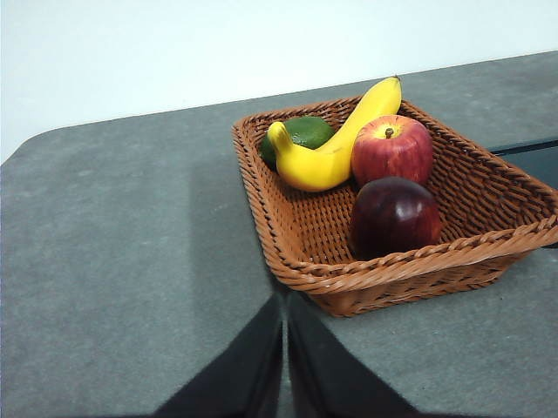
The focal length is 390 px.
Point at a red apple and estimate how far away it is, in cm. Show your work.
Location: (394, 143)
Edges: (353, 151), (432, 149)
Size in the image = √((432 - 353)² + (151 - 149)²) = 79 px
Physical size ≈ 6.6 cm
Depth = focal length · physical size / size in the image = 390 · 6.6 / 79 = 32.6 cm
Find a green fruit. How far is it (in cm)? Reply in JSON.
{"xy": [310, 132], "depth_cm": 40.8}
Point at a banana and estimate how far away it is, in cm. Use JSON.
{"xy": [320, 169], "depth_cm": 35.5}
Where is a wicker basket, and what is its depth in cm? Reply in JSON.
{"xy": [499, 212], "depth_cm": 29.1}
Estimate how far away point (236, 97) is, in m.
0.717
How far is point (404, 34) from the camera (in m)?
0.720
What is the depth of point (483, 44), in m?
0.762
